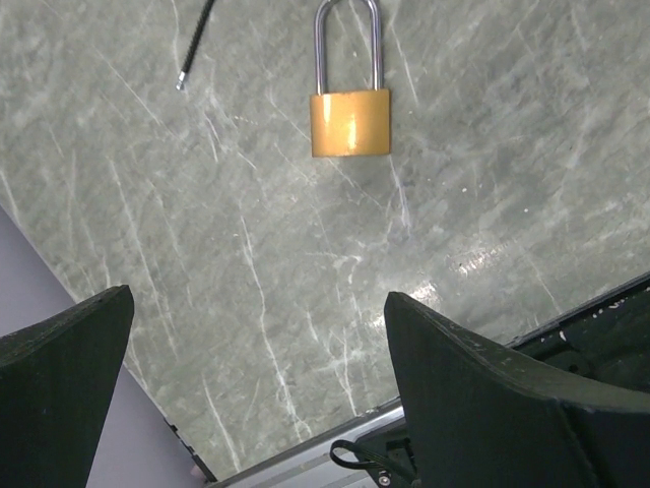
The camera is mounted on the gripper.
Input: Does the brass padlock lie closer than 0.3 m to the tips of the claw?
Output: Yes.
